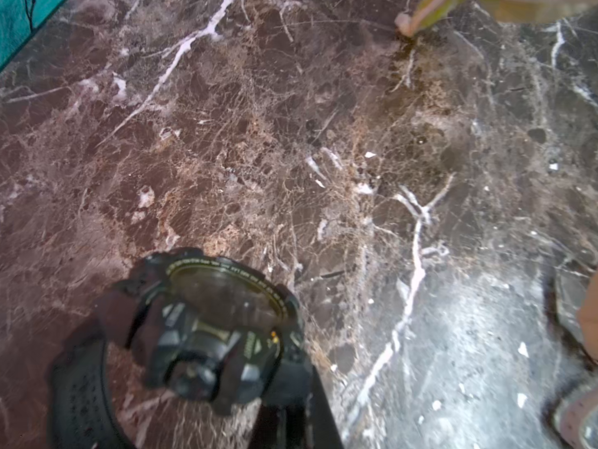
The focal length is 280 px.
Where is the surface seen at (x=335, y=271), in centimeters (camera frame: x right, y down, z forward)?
(2.5, 3.1, 19.4)

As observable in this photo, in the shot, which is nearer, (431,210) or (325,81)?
(431,210)

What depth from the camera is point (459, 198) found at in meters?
0.220

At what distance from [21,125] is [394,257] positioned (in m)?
0.310

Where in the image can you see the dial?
[225,301]

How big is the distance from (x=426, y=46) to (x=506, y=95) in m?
0.088

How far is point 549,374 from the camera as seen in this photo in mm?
179

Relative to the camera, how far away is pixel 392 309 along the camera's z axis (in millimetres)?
188

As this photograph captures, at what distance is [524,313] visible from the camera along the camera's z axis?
192 millimetres

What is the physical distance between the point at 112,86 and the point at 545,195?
0.374 meters

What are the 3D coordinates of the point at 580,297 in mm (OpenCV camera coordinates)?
(199, 49, 198)

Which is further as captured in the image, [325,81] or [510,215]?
[325,81]

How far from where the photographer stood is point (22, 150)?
0.697 ft

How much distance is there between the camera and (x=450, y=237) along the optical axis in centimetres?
20.8

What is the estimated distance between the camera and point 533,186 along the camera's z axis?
22.7cm

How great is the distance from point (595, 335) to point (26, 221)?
38.4 cm

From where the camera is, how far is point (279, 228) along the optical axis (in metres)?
0.203

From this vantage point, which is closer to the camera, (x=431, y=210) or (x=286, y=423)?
(x=286, y=423)
